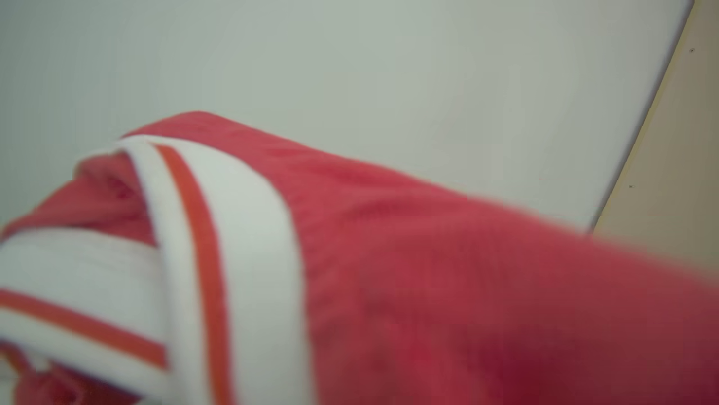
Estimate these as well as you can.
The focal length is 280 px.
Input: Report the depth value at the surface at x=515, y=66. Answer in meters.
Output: 0.657 meters
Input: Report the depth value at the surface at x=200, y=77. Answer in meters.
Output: 0.494 meters
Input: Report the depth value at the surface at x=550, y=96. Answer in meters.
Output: 0.711 meters
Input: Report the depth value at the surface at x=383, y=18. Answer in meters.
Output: 0.543 meters
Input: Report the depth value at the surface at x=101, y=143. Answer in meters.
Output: 0.484 meters
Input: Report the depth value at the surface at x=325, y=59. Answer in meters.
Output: 0.542 meters
